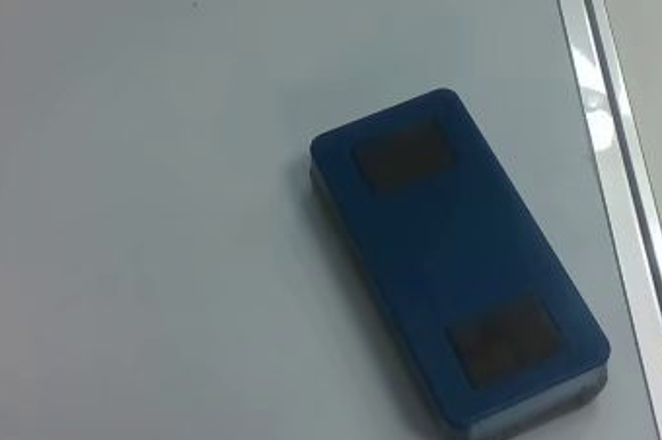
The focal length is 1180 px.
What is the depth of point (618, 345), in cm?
38.2
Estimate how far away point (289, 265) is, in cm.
39.6
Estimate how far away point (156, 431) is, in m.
0.361
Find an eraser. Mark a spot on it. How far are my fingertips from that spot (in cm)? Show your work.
Where the fingertips would meet: at (421, 405), depth ≈ 12.0 cm
Eraser: at (456, 265), depth ≈ 36.4 cm
Forward = object depth − fingertip depth = 36.4 − 12.0 = 24.4 cm
Right of the fingertips ≈ 1.6 cm
Down from the fingertips ≈ 1.8 cm
Straight-line distance = √(forward² + right² + down²) = √(24.4² + 1.6² + 1.8²) = 24.5 cm
